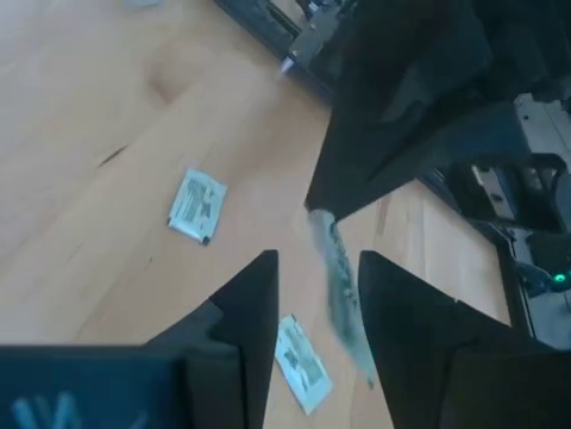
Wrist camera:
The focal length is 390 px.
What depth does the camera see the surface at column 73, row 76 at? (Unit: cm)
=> 28.4
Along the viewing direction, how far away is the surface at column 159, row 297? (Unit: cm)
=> 23.8
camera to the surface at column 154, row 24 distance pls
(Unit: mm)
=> 377
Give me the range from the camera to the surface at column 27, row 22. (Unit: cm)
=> 28.5
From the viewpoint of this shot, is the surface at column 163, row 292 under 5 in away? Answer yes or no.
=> No
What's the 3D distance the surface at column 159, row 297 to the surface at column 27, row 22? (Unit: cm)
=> 23.3
